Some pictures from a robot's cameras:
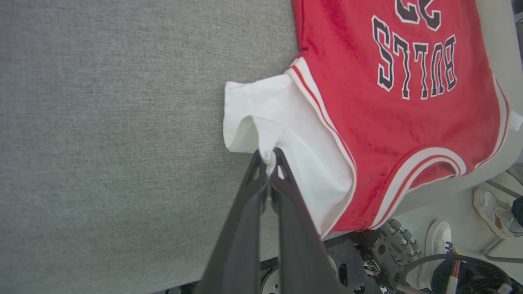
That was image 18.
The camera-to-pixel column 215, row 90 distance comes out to 5 inches.
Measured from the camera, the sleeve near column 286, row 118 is 6 inches away.
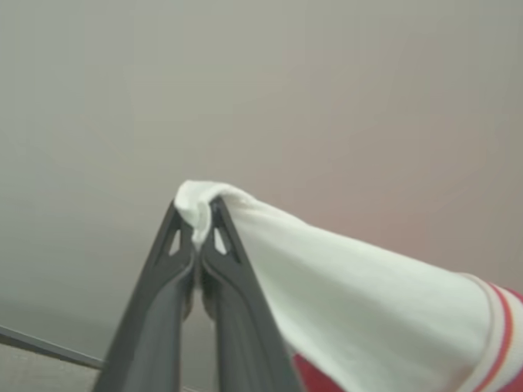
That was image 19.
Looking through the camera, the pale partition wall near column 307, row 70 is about 14 inches away.
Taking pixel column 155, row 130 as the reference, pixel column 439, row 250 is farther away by 3 inches.
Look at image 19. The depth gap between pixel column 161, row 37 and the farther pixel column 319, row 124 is 2 inches.
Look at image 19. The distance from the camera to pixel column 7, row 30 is 12 inches.
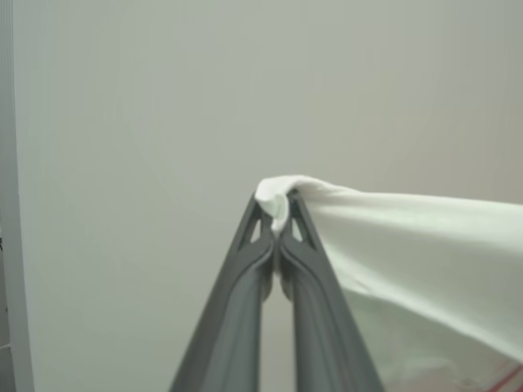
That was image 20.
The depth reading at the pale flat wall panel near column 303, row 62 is 13 inches.
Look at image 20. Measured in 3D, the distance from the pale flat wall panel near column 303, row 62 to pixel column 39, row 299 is 16 inches.
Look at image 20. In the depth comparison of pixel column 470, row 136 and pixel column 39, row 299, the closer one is pixel column 470, row 136.
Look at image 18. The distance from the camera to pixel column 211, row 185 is 6 inches.
